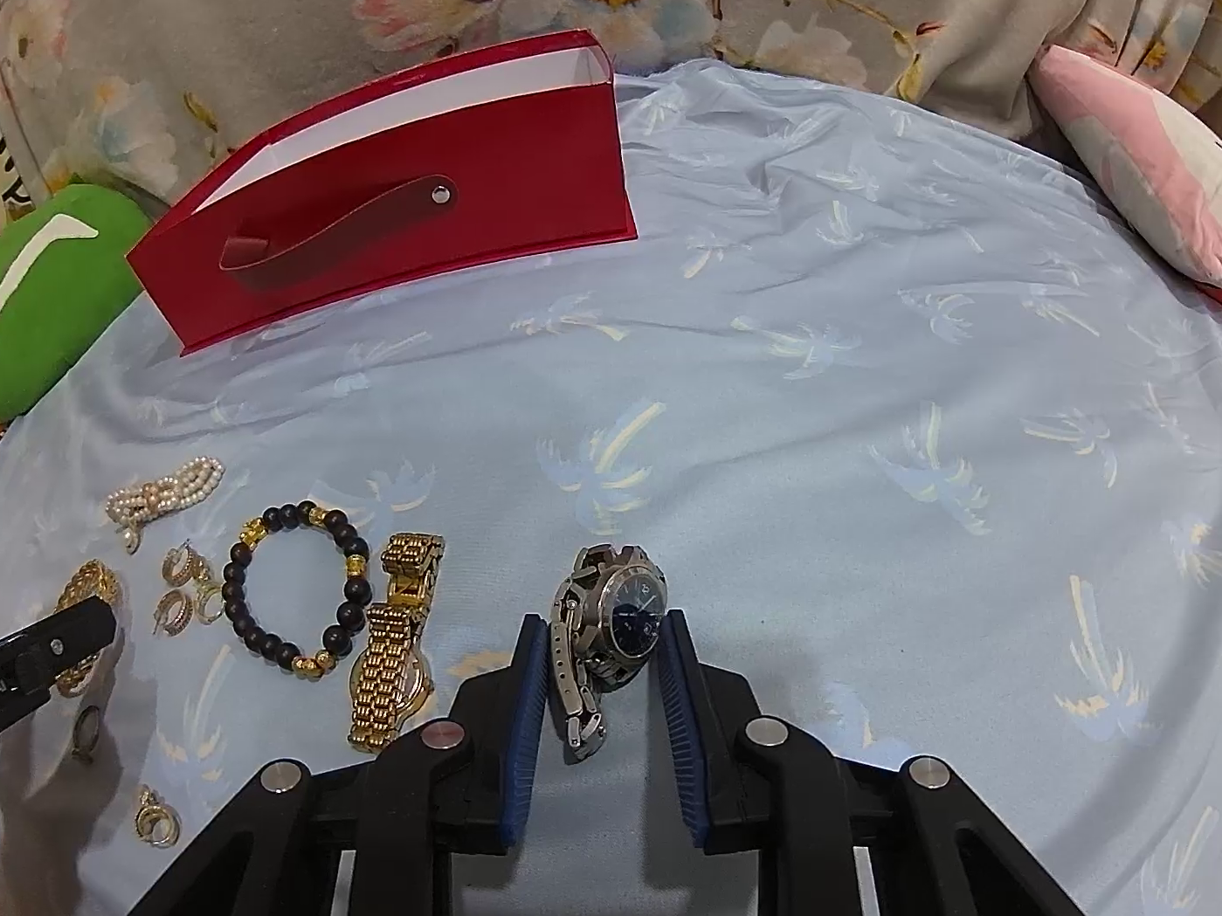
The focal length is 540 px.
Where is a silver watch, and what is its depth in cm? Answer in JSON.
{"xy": [609, 607], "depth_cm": 11.1}
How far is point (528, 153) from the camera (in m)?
0.229
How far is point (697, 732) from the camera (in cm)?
7.8
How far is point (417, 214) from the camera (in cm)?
24.8
